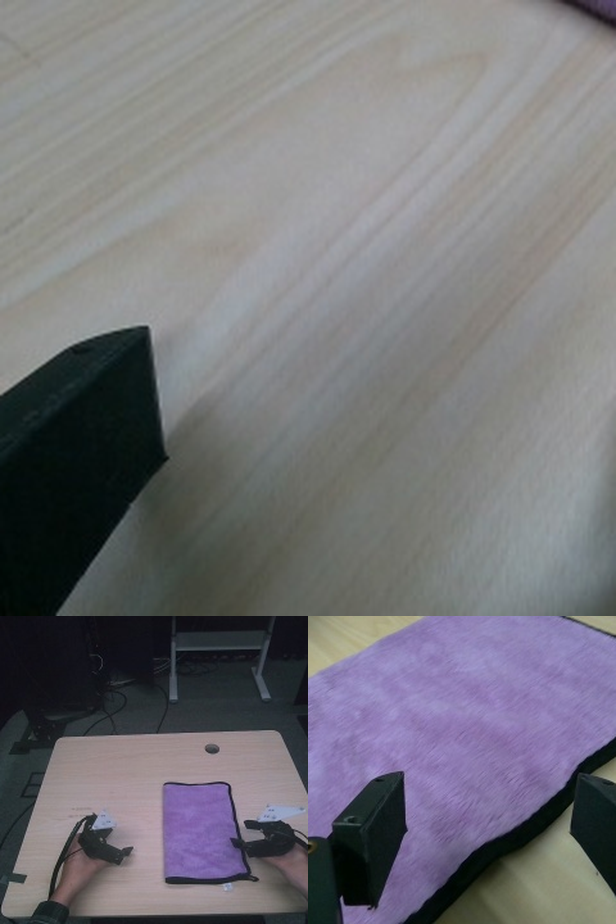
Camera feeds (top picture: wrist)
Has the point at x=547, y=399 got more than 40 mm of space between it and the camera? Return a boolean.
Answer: True
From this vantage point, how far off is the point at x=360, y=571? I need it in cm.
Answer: 9.0 cm
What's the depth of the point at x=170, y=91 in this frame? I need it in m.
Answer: 0.144 m
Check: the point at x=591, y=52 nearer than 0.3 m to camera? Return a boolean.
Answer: True
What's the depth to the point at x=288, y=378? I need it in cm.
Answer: 10.6 cm
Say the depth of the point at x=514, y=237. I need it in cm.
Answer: 11.5 cm
